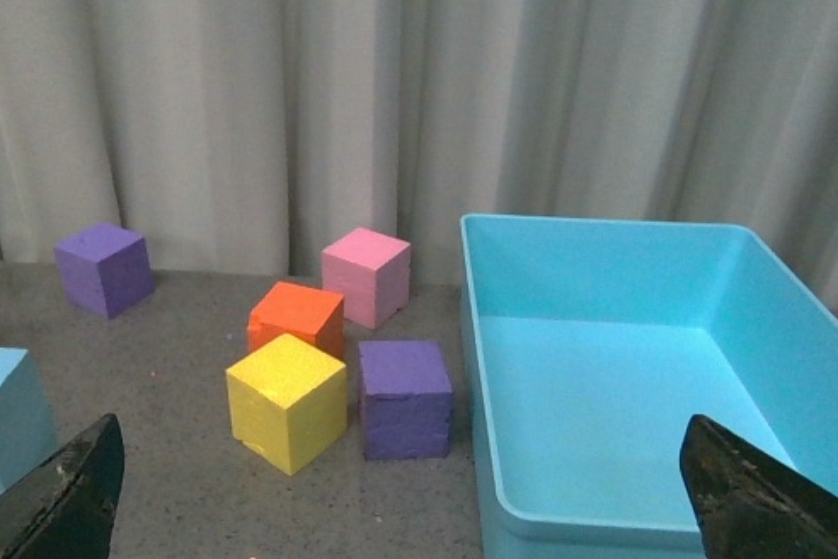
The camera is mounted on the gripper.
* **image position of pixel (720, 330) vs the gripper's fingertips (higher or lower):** higher
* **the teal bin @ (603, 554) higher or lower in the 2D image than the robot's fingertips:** lower
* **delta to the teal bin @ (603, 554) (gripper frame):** right by 120 mm, down by 203 mm, forward by 137 mm
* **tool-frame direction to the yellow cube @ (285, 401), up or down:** down
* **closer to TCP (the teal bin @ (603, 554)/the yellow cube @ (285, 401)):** teal bin
